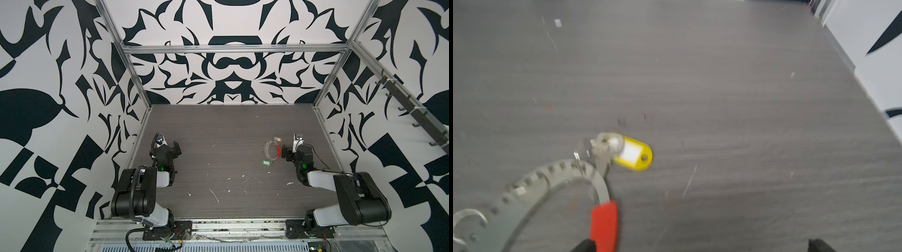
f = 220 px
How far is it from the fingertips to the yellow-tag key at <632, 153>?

Distance from the fingertips to the yellow-tag key at <632, 153>: 11.6 cm.

